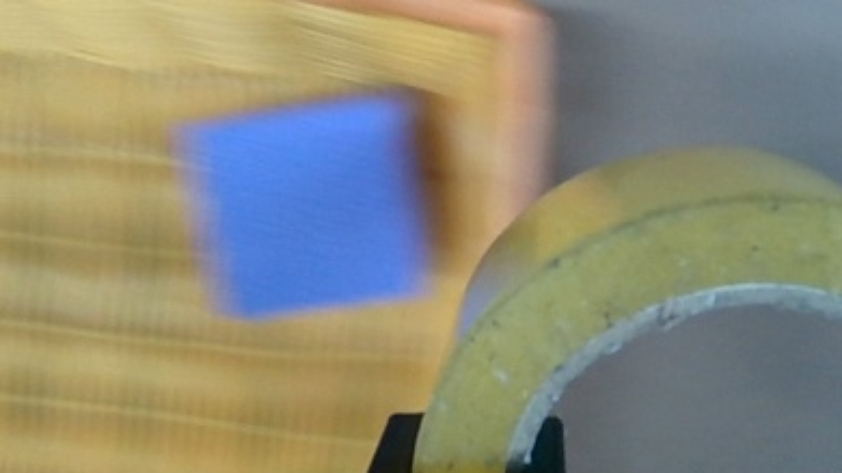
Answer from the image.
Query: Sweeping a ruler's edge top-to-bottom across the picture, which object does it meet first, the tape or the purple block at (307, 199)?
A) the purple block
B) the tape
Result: A)
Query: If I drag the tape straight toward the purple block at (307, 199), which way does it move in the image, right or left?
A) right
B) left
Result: B)
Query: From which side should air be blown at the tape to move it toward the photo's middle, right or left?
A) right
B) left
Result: A)
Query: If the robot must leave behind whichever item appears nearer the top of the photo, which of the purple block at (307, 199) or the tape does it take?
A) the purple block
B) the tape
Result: B)
